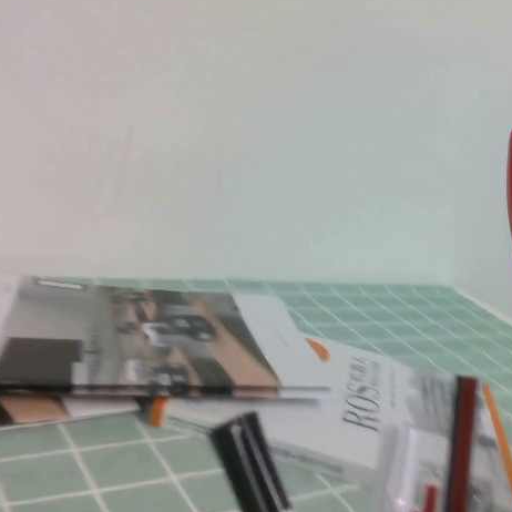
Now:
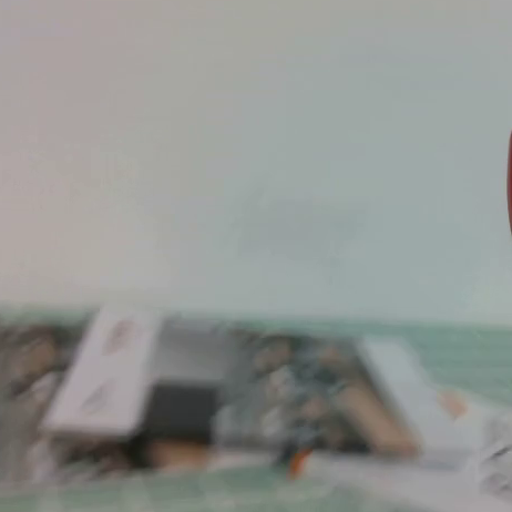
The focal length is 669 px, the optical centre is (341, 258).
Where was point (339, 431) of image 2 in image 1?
[204, 377]
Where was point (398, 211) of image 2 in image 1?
[269, 169]
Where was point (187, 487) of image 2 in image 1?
[43, 435]
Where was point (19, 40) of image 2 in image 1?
out of view
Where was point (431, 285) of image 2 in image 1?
[306, 242]
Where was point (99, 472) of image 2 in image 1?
out of view
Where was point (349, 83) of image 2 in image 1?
[213, 38]
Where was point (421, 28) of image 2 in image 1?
out of view
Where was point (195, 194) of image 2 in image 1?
[53, 150]
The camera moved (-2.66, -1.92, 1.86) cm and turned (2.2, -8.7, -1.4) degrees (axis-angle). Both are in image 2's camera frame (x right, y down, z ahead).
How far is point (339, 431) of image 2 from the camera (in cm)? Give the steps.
In image 1: (204, 377)
Lens distortion: small
Without the rotation = (204, 377) rotated by (-2.2, 8.7, 1.4) degrees = (304, 399)
Parallax in x = 304 − 339 = -35 px
Pixels from centre = 304 − 341 = -37 px
Depth = (focal length × move right − pixels from centre × move ahead) / parallax = (669 × (-2.66) − (-37) × 1.86) / (-35) = (-1779.54 − (-68.82)) / (-35) = -1710.72 / (-35) = 48.9 cm
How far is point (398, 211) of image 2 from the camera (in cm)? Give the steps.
In image 1: (269, 169)
Lens distortion: small
Without the rotation = (269, 169) rotated by (-2.2, 8.7, 1.4) degrees = (373, 195)
Parallax in x = 373 − 398 = -25 px
Pixels from centre = 373 − 341 = 32 px
Depth = (focal length × move right − pixels from centre × move ahead) / parallax = (669 × (-2.66) − 32 × 1.86) / (-25) = (-1779.54 − 59.52) / (-25) = -1839.06 / (-25) = 73.6 cm
